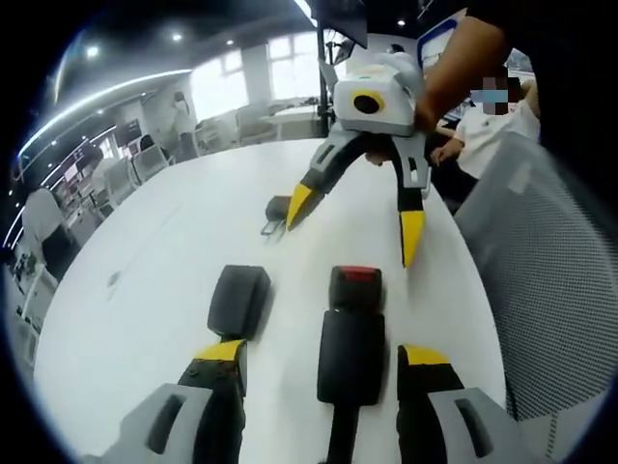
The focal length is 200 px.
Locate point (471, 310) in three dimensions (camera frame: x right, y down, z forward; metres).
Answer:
(0.166, 0.067, 0.168)

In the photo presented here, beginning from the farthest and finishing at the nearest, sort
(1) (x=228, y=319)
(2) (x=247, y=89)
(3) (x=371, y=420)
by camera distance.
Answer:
(2) (x=247, y=89), (1) (x=228, y=319), (3) (x=371, y=420)

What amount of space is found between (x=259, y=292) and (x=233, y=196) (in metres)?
0.28

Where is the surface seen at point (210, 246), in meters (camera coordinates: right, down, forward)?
(-0.164, -0.003, 0.280)

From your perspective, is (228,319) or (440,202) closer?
(228,319)

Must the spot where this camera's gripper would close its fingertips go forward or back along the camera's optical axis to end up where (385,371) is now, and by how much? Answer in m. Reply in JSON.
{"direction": "forward", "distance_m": 0.028}

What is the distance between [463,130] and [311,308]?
127.0cm

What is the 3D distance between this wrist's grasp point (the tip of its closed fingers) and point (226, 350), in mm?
58

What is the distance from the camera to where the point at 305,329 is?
181 mm

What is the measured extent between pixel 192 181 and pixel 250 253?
0.45m

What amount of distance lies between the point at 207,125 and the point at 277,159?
4.46 m

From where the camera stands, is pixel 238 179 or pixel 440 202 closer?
pixel 440 202

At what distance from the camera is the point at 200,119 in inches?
148.53

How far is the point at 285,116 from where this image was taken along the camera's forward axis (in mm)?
1971

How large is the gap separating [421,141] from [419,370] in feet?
0.64

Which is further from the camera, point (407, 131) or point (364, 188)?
point (364, 188)

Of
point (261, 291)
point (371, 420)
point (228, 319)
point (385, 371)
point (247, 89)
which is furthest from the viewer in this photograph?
point (247, 89)

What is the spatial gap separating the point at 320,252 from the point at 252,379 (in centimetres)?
16.3

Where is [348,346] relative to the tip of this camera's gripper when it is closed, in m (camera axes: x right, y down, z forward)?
(0.018, 0.012, 0.020)

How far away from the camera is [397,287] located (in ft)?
0.67

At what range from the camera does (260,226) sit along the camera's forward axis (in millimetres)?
302

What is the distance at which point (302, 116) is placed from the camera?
1.93m

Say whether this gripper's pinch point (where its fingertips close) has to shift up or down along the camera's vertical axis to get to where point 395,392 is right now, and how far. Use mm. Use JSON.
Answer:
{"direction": "down", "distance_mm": 59}

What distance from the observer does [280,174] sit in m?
0.45

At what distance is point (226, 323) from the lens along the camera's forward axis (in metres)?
0.16

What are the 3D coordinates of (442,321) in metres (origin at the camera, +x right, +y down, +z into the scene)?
(0.124, 0.072, 0.167)

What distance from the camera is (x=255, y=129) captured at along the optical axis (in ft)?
10.59
